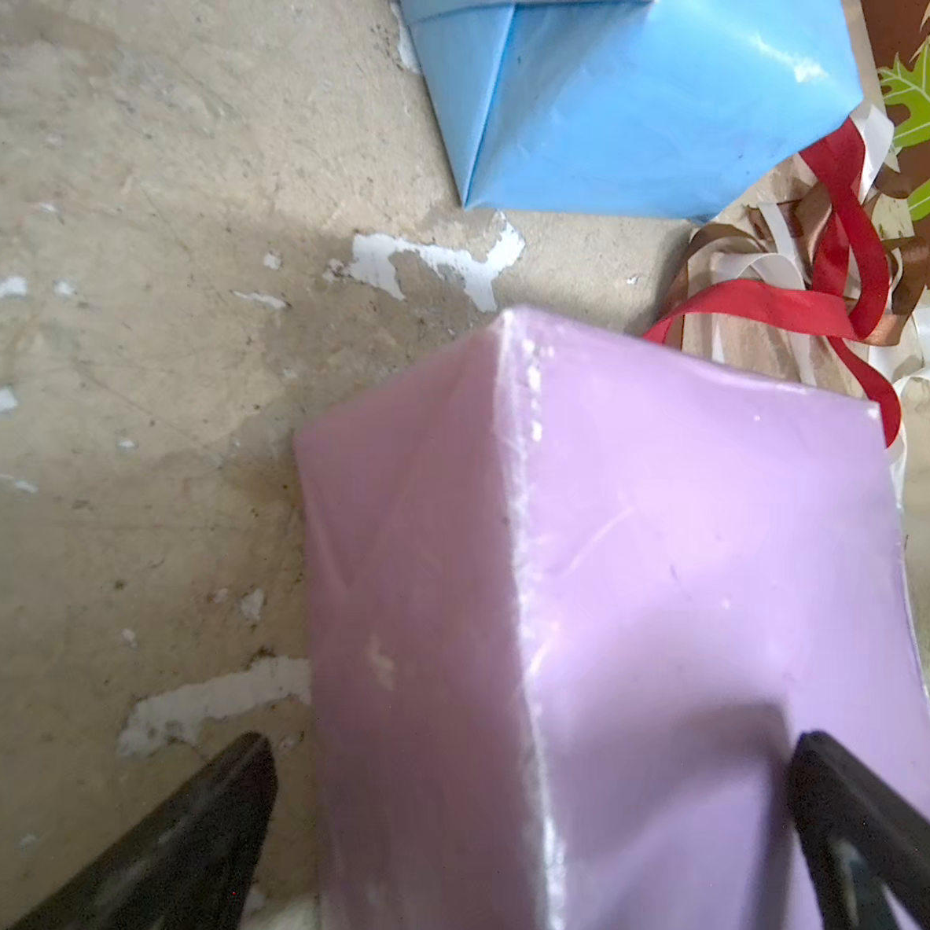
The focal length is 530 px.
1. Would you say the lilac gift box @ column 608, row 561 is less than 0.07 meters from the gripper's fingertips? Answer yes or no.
Yes.
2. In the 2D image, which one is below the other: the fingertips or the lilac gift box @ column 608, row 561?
The fingertips.
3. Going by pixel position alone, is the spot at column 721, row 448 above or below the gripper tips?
Above.
